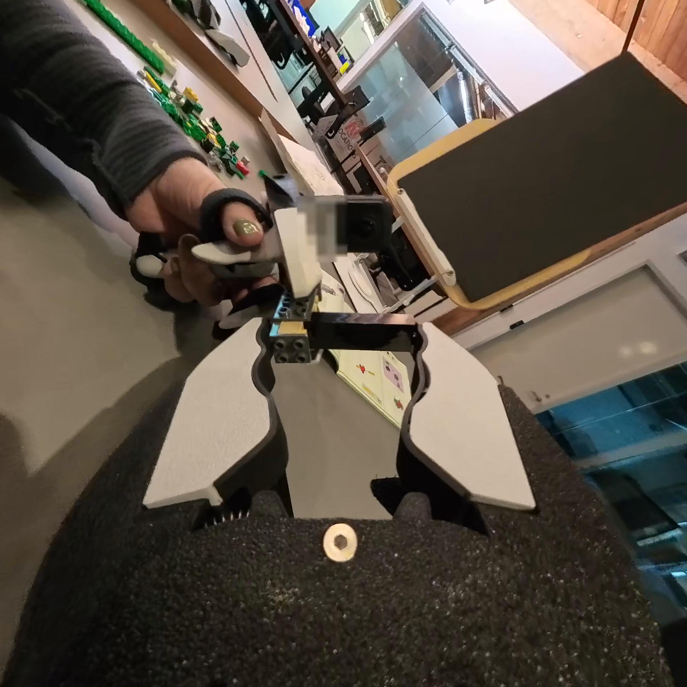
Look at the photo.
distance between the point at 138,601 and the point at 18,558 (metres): 0.11
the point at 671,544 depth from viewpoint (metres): 3.62
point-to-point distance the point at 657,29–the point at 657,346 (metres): 2.99
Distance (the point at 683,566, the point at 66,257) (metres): 6.11
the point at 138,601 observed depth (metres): 0.04
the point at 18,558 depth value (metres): 0.10
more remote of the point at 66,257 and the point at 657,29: point at 657,29
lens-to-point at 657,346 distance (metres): 2.85
